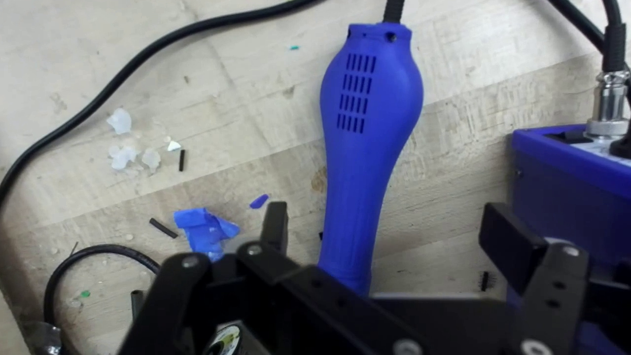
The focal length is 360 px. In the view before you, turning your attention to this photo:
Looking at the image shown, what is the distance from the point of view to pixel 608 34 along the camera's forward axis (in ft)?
0.597

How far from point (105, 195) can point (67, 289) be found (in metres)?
0.083

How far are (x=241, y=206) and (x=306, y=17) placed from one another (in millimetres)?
124

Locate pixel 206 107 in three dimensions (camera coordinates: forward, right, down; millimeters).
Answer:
(221, -68, -44)

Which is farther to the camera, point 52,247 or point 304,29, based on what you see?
point 52,247

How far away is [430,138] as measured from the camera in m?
0.226

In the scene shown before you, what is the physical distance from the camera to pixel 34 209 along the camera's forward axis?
0.243 meters

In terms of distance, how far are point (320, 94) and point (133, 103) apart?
0.116 metres

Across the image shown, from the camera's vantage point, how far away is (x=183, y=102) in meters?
0.221

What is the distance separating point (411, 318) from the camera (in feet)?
0.290

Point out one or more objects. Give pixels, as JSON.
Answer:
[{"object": "black cord", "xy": [394, 10]}]

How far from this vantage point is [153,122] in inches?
8.84

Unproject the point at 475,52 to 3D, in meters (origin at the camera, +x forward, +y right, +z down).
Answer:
(0.210, 0.092, -0.074)

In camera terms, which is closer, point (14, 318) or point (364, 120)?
point (364, 120)

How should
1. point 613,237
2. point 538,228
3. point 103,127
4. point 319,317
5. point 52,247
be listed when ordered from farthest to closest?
point 52,247
point 103,127
point 538,228
point 613,237
point 319,317

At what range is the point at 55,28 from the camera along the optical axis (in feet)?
0.685

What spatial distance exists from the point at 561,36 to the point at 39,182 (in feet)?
1.097

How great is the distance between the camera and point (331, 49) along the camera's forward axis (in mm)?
211
